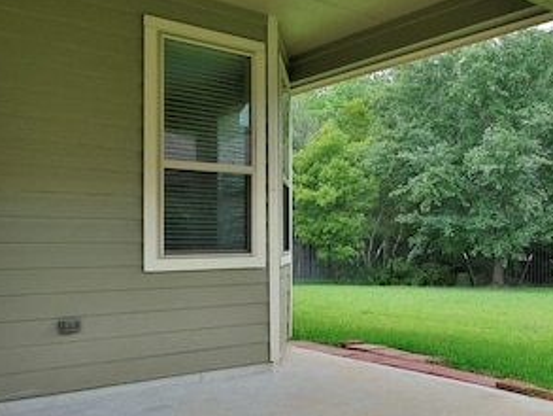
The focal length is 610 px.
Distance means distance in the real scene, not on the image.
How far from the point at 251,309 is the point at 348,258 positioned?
44.6 feet

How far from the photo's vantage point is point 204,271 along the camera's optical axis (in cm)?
433

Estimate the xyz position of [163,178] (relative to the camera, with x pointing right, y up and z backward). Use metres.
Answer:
(-0.77, 0.20, -4.13)

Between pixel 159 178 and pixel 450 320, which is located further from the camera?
pixel 450 320

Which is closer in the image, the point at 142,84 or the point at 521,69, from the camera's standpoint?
the point at 142,84

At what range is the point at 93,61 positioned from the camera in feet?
12.7

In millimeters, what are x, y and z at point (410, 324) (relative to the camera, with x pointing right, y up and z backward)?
(1707, -1488, -7751)

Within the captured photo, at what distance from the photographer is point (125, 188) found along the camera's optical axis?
3.97 meters

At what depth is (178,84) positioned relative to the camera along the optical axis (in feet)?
14.1

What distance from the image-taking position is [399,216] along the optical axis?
1672cm

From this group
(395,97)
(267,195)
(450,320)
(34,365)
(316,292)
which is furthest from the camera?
(395,97)

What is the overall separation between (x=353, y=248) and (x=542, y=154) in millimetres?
5540

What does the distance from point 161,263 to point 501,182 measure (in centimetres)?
1265

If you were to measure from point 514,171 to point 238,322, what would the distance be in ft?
40.0

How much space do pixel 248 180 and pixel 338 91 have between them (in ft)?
60.2

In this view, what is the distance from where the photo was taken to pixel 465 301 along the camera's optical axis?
1102 cm

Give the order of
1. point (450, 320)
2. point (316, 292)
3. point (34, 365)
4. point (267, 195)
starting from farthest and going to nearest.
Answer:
point (316, 292) > point (450, 320) > point (267, 195) > point (34, 365)

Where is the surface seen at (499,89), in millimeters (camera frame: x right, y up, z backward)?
(5636, 2971, -15727)

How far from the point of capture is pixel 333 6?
4630 mm

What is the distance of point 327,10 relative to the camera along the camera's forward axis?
4707mm

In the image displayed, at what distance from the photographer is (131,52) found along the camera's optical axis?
13.2ft

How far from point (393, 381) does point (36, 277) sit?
256 centimetres

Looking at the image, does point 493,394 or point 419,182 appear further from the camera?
point 419,182
